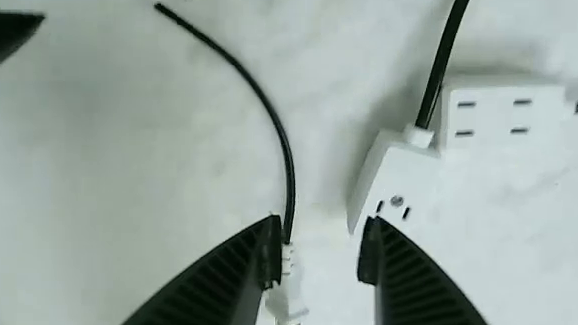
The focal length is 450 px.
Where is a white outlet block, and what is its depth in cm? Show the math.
Location: (486, 111)
Edge pixels: (502, 77), (507, 144)
Apparent span = √((507 - 502)² + (144 - 77)²) = 67 px
Physical span ≈ 2.7 cm
Distance = focal length × physical span / apparent span = 450 × 2.7 / 67 = 18.1 cm
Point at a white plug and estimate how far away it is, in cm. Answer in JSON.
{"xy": [283, 302], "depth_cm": 24.0}
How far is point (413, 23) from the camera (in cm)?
18.4
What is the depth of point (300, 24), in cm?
18.4
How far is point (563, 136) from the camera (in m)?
0.204
